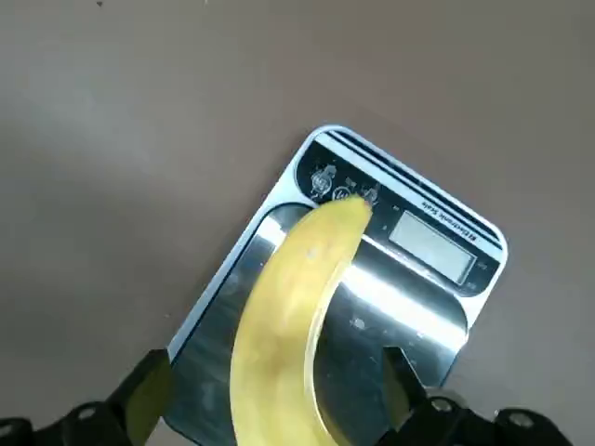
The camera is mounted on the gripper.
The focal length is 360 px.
The lateral move that lines the hand up with the scale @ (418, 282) is 7.9 centimeters right.
Relative to where the gripper currently aims, the curved yellow banana lies 0.2 centimeters left and 3.1 centimeters down.
In the eye-in-hand camera, the up/down gap between the gripper's aim and the scale is 1.3 centimeters up.
Only counting the approach direction, the scale is forward of the fingertip plane by 5.9 centimeters.
